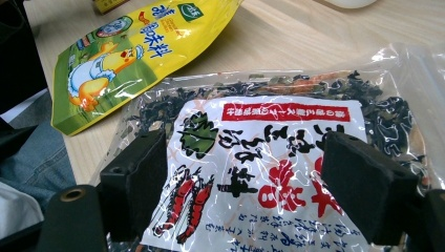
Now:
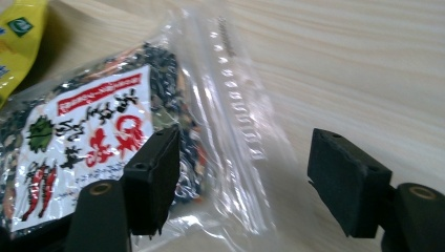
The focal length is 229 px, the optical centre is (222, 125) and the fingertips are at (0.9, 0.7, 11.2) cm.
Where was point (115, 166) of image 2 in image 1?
[308, 224]
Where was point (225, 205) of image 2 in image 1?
out of view
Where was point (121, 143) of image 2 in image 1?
[319, 193]
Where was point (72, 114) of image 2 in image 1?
[244, 126]
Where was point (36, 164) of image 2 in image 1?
[186, 169]
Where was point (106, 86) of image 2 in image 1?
[296, 108]
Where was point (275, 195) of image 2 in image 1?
out of view
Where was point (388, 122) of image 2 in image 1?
out of view
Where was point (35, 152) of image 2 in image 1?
[186, 154]
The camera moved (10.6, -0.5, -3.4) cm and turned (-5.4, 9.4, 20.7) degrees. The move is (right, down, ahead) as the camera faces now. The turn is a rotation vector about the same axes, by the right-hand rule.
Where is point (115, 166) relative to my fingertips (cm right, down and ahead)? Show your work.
Match in image 1: (308, 224)
Lens distortion: small
Without the rotation = (308, 224) rotated by (5.4, -9.4, -20.7) degrees = (289, 168)
Disparity in x = 289 − 115 = 174 px
Pixels from centre = 289 − 222 = 67 px
Depth = (focal length × move right − pixels from centre × move ahead) ÷ disparity = (229 × 10.6 − 67 × (-3.4)) ÷ 174 = (2427.4 − (-227.8)) ÷ 174 = 2655.2 ÷ 174 = 15.3 cm
Right of the camera = (x − centre x) × depth ÷ focal length = (115 − 222) × 15.3 ÷ 229 = -7.1 cm
Down from the camera = (y − centre y) × depth ÷ focal length = (166 − 125) × 15.3 ÷ 229 = 2.7 cm
From the fingertips = (right, down, depth) − fingertips = (-7.1, 2.7, 15.3) − (0.9, 0.7, 11.2) = (-8.0, 2.0, 4.1) cm
Would the fingertips close on that exact spot? no
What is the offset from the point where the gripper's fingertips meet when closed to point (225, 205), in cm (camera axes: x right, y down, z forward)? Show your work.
Match in image 1: out of view, so can't triangulate
Depth by eye ≈ 14.0 cm
Right of the camera = (x − centre x) × depth ÷ focal length = (225 − 222) × 14.0 ÷ 229 = 0.2 cm
Down from the camera = (y − centre y) × depth ÷ focal length = (205 − 125) × 14.0 ÷ 229 = 4.9 cm
From the fingertips = (right, down, depth) − fingertips = (0.2, 4.9, 14.0) − (0.9, 0.7, 11.2) = (-0.7, 4.2, 2.8) cm
Would the fingertips close on that exact spot? no
